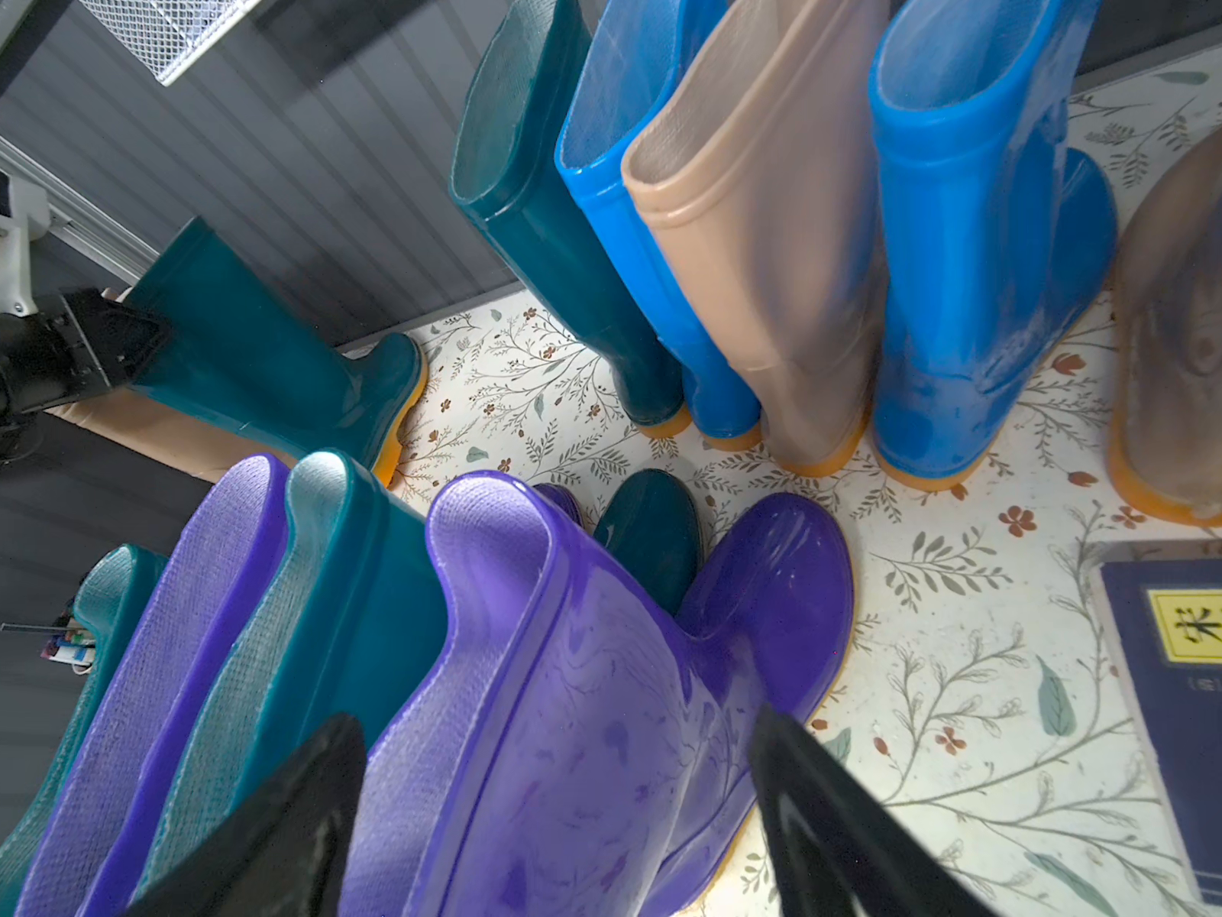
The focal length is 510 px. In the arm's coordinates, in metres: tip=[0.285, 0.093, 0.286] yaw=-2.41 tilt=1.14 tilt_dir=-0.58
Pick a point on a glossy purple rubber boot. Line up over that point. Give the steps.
Glossy purple rubber boot: at (559, 791)
Spot straight below the gripper: (799, 808)
Gap right in the picture ≈ -0.028 m
Gap up in the picture ≈ -0.004 m
Picture right, in the arm's axes = (cos(yaw), sin(yaw)) = (cos(-2.41), sin(-2.41)) = (-0.744, -0.668)
Picture up, in the arm's axes = (-sin(yaw), cos(yaw)) = (0.668, -0.744)
Move = gap right * picture right + gap up * picture up = -0.028 * (-0.744, -0.668) + (-0.004) * (0.668, -0.744) = (0.018, 0.022) m
Target = tip + move = (0.285, 0.093) + (0.018, 0.022) = (0.303, 0.115) m
Length of the move = sqrt(0.018^2 + 0.022^2) = 0.028 m
Already lined up (within 0.02 m)? 0.028 >= 0.02, so no
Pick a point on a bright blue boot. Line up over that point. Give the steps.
Bright blue boot: at (997, 205)
Spot straight below the gripper: (799, 808)
Gap right in the picture ≈ 0.119 m
Gap up in the picture ≈ 0.126 m
Picture right, in the arm's axes = (cos(yaw), sin(yaw)) = (cos(-2.41), sin(-2.41)) = (-0.744, -0.668)
Picture up, in the arm's axes = (-sin(yaw), cos(yaw)) = (0.668, -0.744)
Move = gap right * picture right + gap up * picture up = 0.119 * (-0.744, -0.668) + 0.126 * (0.668, -0.744) = (-0.004, -0.173) m
Target = tip + move = (0.285, 0.093) + (-0.004, -0.173) = (0.281, -0.080) m
Length of the move = sqrt((-0.004)^2 + (-0.173)^2) = 0.173 m
Already lined up (within 0.02 m)? 0.173 >= 0.02, so no
